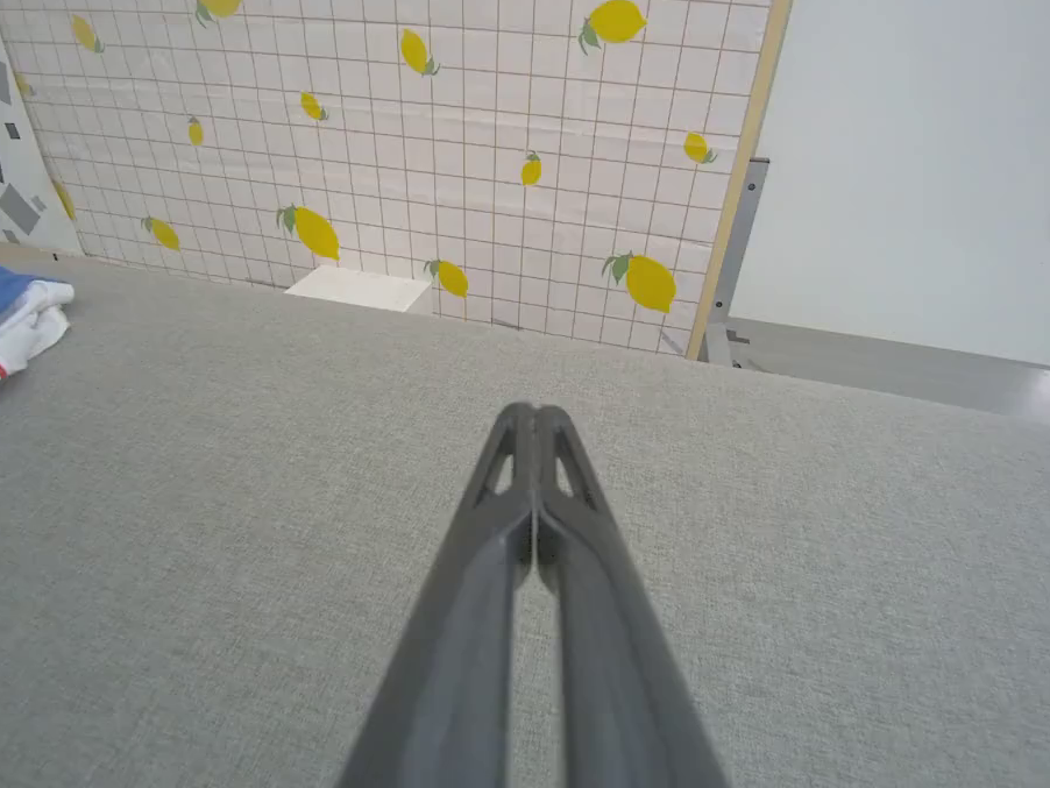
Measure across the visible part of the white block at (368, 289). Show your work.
Actual span ≈ 23.9 cm
Edges: (303, 279), (432, 299)
Span in the image = sqrt((432 - 303)^2 + (299 - 279)^2) = 131 px
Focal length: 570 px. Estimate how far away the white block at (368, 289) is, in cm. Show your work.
Distance = focal length * actual span / span in the image = 570 * 23.9 / 131 = 104.0 cm
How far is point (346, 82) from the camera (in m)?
0.87
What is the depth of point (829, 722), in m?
0.21
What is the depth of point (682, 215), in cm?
85.4
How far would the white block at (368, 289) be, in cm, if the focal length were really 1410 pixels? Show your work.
Distance = focal length * actual span / span in the image = 1410 * 23.9 / 131 = 257.2 cm
